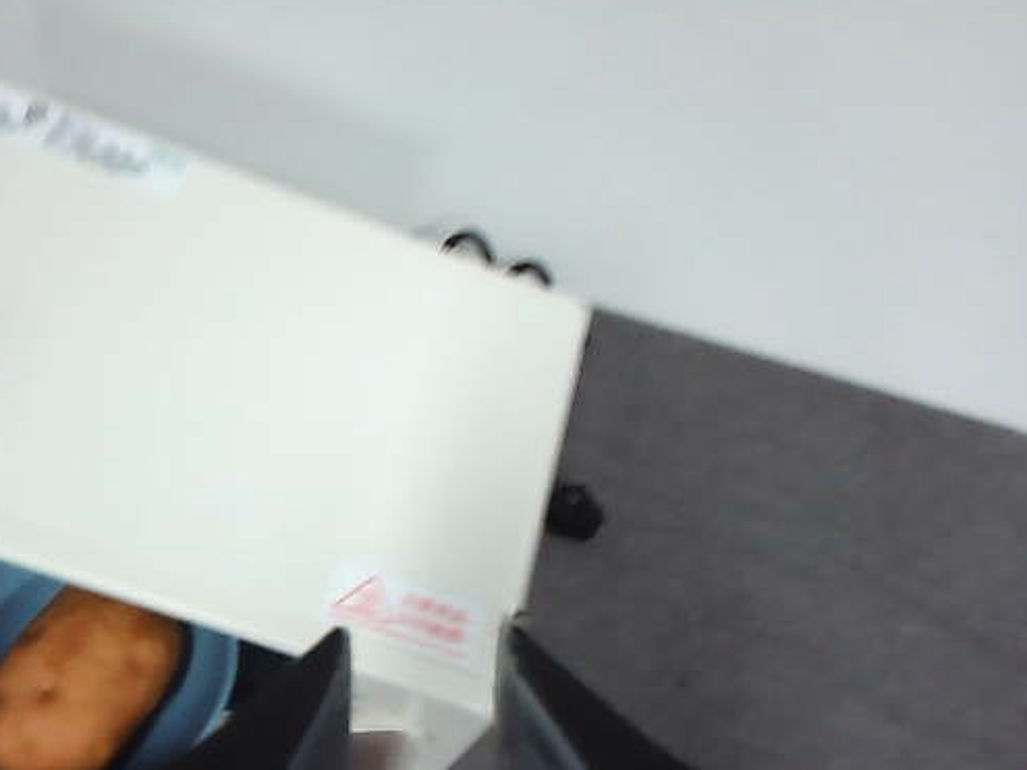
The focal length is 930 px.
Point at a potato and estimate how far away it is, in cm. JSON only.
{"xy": [71, 690], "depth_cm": 35.5}
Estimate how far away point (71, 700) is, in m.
0.354
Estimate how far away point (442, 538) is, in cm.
34.8
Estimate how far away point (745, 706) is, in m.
0.577
